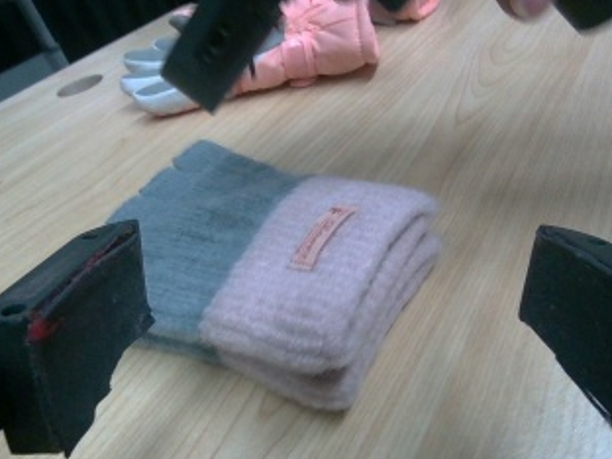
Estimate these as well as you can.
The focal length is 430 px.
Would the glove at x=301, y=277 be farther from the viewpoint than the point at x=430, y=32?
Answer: No.
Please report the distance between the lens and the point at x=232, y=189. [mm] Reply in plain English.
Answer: The point at x=232, y=189 is at a depth of 214 mm.
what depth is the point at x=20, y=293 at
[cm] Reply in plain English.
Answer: The distance from the camera to the point at x=20, y=293 is 6.5 cm.
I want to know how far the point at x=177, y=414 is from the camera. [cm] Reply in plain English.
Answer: From the viewpoint of this photo, the point at x=177, y=414 is 14.5 cm away.
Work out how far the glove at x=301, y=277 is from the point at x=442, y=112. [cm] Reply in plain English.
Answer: distance from the glove at x=301, y=277 to the point at x=442, y=112 is roughly 16.8 cm
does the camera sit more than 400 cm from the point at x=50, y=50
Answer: No.
